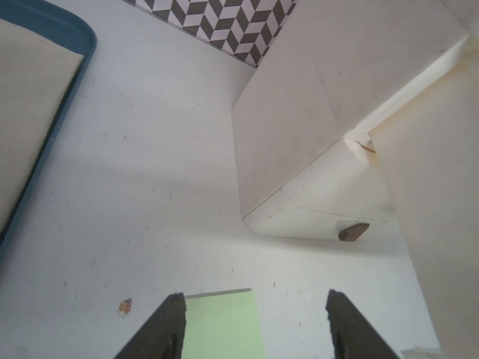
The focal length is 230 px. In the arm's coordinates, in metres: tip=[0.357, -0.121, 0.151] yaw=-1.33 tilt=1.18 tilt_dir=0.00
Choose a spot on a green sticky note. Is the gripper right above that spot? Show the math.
Green sticky note: at (223, 333)
Going straight down, the gripper lands at: (160, 322)
Offset right in the picture ≈ 0.056 m
Offset up in the picture ≈ -0.006 m
Picture right, in the arm's axes = (cos(yaw), sin(yaw)) = (cos(-1.33), sin(-1.33)) = (0.238, -0.971)
Picture up, in the arm's axes = (-sin(yaw), cos(yaw)) = (0.971, 0.238)
Move = offset right × picture right + offset up × picture up = 0.056 × (0.238, -0.971) + (-0.006) × (0.971, 0.238) = (0.008, -0.056) m
Target = tip + move = (0.357, -0.121) + (0.008, -0.056) = (0.365, -0.177) m
Length of the move = √(0.008² + (-0.056)²) = 0.057 m
Lined up (within 0.02 m)? 0.057 ≥ 0.02, so no
